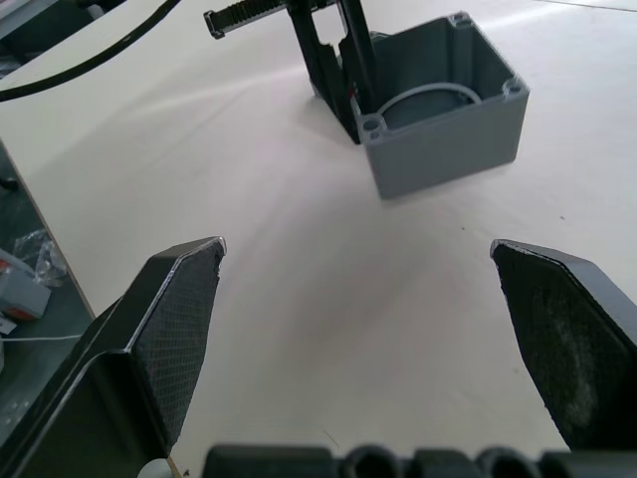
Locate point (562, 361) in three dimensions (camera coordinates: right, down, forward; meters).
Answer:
(0.046, 0.024, 0.072)

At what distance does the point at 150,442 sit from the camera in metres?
0.065

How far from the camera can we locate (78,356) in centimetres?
5.8

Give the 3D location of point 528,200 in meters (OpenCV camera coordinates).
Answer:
(0.102, -0.017, 0.187)

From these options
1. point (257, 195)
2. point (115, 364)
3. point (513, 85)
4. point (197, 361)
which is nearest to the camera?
point (115, 364)

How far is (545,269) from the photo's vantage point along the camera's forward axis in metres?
0.079

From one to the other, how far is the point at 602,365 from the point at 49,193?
0.390 meters

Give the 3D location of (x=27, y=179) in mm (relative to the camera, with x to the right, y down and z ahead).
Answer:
(-268, -51, 355)

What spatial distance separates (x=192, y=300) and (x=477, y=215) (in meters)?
0.150

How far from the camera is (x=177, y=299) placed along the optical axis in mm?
74

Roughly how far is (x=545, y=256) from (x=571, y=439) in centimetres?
3.4

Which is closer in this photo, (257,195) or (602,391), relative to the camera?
(602,391)

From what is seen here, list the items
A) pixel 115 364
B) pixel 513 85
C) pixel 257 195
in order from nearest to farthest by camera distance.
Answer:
pixel 115 364 < pixel 513 85 < pixel 257 195

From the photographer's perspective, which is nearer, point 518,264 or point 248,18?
point 518,264

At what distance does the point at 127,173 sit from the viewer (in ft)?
1.035

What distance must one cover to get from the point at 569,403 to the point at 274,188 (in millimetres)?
207

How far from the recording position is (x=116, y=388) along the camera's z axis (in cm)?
5.9

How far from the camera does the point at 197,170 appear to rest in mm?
291

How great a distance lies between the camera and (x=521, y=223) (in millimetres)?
181

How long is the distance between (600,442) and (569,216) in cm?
14.1

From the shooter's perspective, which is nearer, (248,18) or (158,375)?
(158,375)

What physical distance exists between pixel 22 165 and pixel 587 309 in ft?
1.507

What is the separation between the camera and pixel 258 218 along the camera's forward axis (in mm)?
242
